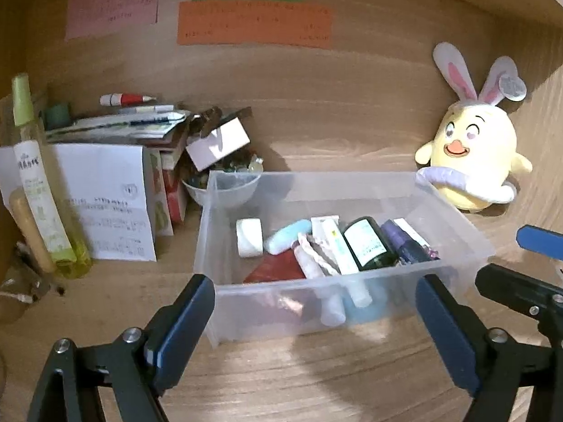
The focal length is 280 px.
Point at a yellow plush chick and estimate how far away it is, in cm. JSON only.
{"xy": [473, 155], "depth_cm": 35.8}
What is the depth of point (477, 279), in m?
0.13
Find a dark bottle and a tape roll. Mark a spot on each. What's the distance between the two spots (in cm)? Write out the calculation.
Dark bottle: pixel (369, 247), depth ~ 26.2 cm
Tape roll: pixel (248, 229), depth ~ 26.9 cm
Offset in the image plane ~ 11.9 cm
Depth offset = 26.9 - 26.2 = 0.7 cm
Straight-line distance = sqrt(offset in the image plane**2 + depth offset**2) = sqrt(11.9**2 + 0.7**2) = 11.9 cm
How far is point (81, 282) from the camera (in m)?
0.21
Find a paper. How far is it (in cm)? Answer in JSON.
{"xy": [205, 22], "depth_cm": 28.4}
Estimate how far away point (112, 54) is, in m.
0.26
